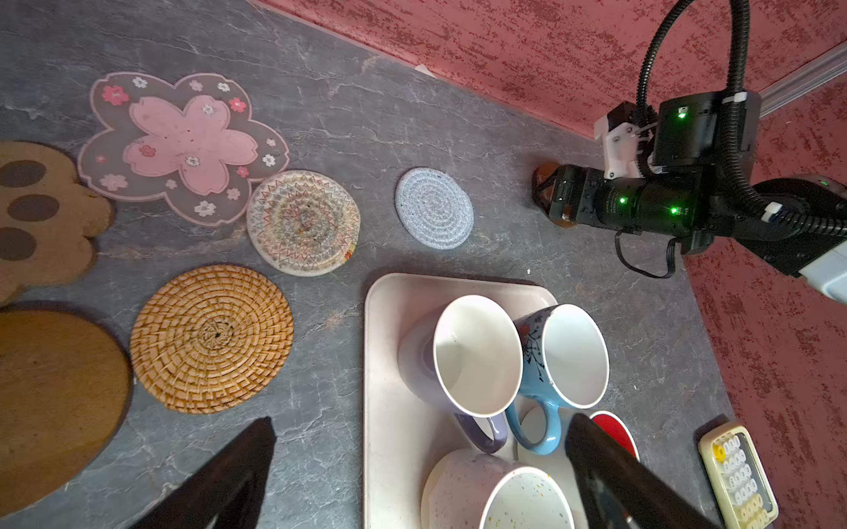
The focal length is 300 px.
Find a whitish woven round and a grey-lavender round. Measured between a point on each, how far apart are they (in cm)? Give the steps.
Whitish woven round: at (303, 223), depth ≈ 29.6 cm
Grey-lavender round: at (435, 208), depth ≈ 37.1 cm
Gap across the image ≈ 13.6 cm
Depth gap = 37.1 − 29.6 = 7.5 cm
Distance = √(gap across the image² + depth gap²) = √(13.6² + 7.5²) = 15.5 cm
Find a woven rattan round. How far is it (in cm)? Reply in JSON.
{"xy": [212, 338], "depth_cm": 23.5}
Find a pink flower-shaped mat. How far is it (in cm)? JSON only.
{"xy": [183, 147], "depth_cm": 27.0}
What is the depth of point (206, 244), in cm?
25.7
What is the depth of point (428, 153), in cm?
40.2
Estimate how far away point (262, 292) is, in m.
0.259
